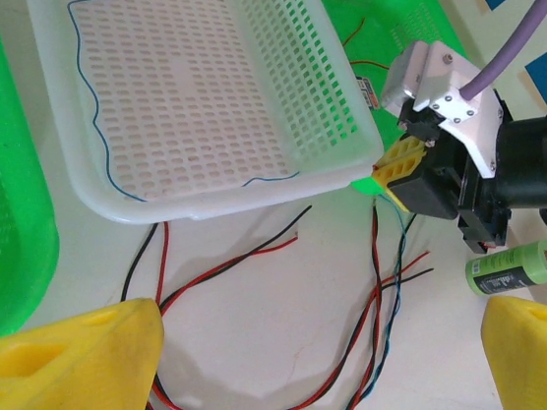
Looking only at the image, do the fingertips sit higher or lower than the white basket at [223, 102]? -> lower
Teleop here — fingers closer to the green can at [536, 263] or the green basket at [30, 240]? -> green basket
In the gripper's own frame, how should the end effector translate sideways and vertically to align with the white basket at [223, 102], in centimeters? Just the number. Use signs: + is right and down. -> [-10.3, 4.0]
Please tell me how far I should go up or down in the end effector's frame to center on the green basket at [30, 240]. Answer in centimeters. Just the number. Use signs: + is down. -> 4.9
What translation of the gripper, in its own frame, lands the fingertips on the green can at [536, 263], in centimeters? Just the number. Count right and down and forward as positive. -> [25.5, 21.7, 29.2]
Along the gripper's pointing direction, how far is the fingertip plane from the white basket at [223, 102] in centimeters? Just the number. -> 34.1
